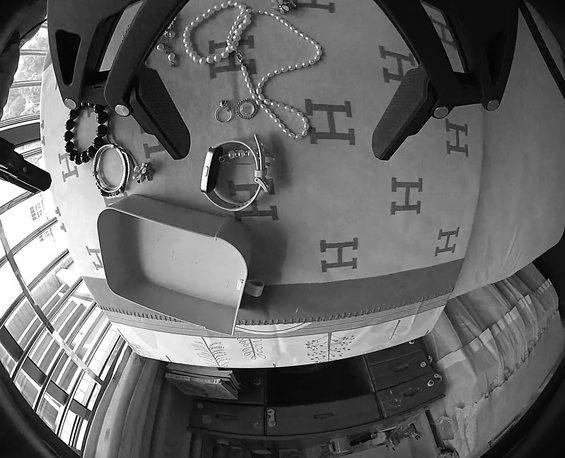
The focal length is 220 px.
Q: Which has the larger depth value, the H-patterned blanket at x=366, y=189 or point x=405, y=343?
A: point x=405, y=343
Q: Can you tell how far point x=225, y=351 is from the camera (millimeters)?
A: 320 millimeters
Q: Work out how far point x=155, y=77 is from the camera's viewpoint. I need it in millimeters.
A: 64 millimeters
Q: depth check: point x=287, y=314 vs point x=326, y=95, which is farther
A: point x=287, y=314
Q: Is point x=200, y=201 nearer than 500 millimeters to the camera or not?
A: yes
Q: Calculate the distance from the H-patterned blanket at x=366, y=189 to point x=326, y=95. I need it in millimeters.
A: 105 millimeters
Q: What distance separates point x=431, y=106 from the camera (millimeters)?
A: 60 millimeters
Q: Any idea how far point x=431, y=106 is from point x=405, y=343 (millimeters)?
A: 1258 millimeters
